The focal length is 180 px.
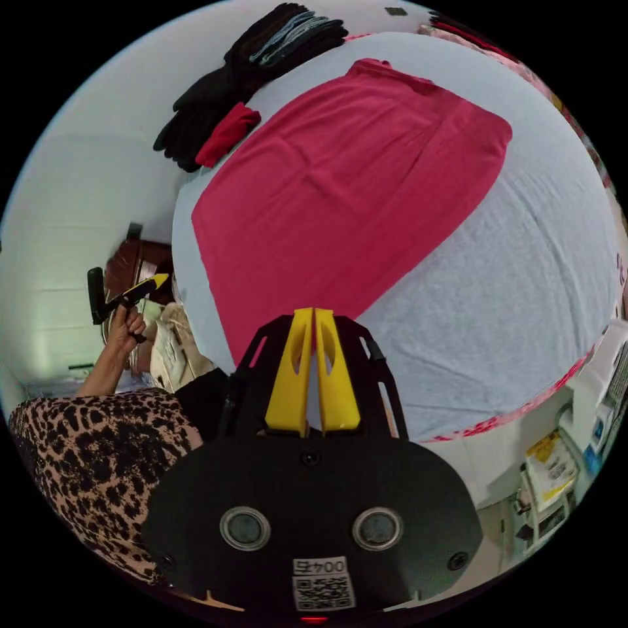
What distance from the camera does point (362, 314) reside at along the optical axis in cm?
24.8

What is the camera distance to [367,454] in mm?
45

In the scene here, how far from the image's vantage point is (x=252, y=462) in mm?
43

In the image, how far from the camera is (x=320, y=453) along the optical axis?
0.046 metres

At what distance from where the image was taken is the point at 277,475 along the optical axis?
1.58 inches

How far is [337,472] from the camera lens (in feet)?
0.134

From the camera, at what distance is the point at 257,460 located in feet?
0.143
